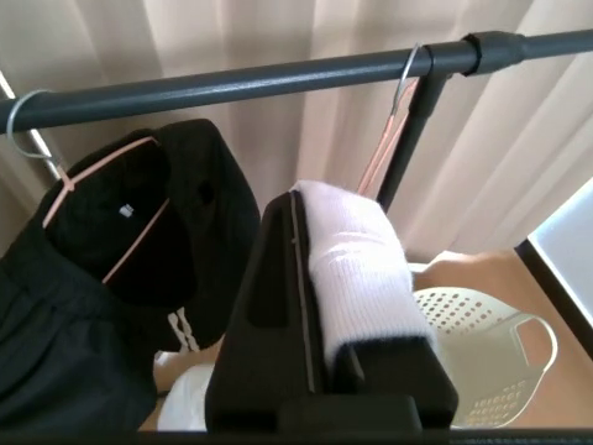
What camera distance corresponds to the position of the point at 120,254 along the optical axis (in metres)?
0.442

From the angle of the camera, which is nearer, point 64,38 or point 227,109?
point 64,38

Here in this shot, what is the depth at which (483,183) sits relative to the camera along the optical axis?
1.090 m

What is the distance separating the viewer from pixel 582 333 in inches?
54.42

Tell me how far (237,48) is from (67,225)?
0.360 metres

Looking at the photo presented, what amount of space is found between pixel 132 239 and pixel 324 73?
11.26 inches

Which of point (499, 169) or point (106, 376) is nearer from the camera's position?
point (106, 376)

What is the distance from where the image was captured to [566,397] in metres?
1.293

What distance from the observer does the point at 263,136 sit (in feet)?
2.331

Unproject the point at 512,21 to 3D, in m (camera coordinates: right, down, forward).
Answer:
(0.346, -0.321, 0.656)

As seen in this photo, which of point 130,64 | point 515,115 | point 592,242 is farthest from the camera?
point 592,242

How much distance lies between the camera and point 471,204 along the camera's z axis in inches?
46.33

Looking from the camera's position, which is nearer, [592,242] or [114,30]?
[114,30]

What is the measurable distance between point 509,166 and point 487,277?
613 mm

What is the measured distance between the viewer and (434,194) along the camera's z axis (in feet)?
3.481

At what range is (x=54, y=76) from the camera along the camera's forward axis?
495mm

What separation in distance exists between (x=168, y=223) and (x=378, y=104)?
0.460 m

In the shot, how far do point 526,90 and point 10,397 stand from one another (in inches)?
37.47

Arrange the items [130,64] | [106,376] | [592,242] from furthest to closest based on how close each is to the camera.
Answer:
[592,242] → [130,64] → [106,376]

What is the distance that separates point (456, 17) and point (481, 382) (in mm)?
1019

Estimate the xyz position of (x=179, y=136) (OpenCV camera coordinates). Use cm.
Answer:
(-12.9, -9.6, 44.7)

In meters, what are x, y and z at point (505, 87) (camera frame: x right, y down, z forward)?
(0.406, -0.261, 0.793)

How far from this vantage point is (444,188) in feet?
3.452
